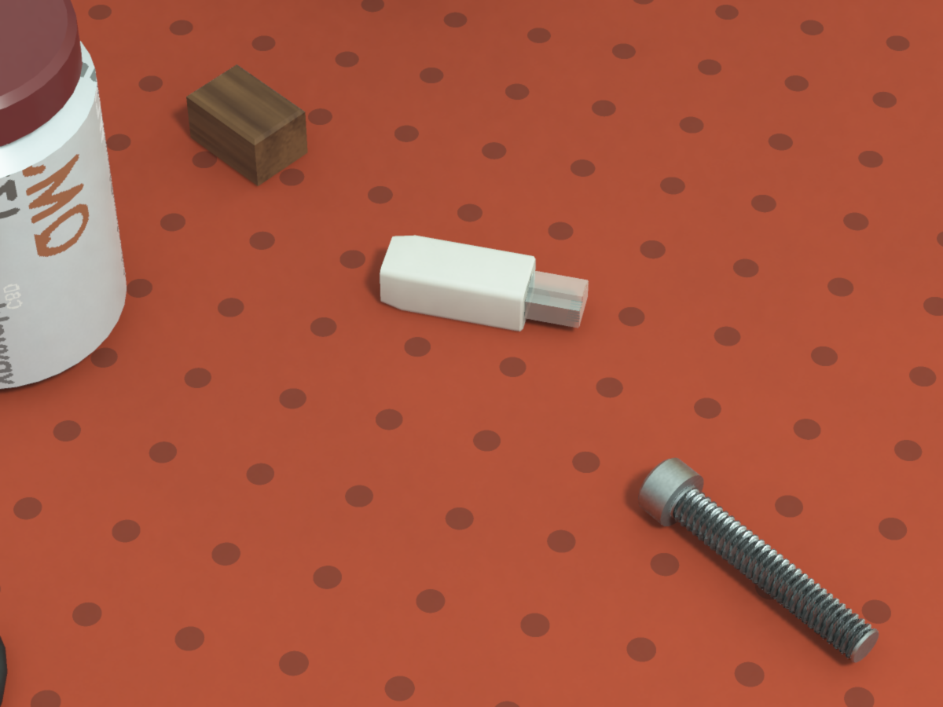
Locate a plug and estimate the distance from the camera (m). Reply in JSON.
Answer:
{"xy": [477, 284], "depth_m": 0.624}

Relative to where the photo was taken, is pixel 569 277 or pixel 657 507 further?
pixel 569 277

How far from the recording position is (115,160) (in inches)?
26.59

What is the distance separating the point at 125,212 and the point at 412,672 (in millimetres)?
175

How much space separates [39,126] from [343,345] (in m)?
0.111

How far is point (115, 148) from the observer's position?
0.679m

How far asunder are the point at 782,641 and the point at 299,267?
17.3 centimetres

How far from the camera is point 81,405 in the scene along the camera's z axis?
2.015 ft

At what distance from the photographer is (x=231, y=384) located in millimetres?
620

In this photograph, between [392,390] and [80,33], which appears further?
[80,33]

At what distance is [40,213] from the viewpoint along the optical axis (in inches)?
22.53

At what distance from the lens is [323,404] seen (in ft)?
2.019

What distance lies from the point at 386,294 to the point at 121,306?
7.0 centimetres

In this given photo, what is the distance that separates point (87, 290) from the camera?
60.3cm

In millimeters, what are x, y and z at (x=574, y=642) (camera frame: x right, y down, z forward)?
(25, 69, 566)

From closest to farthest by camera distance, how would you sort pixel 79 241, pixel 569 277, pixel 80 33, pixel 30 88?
pixel 30 88, pixel 79 241, pixel 569 277, pixel 80 33

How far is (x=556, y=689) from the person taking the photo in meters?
0.557

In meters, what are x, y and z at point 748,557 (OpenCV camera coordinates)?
(0.067, 0.049, 0.571)
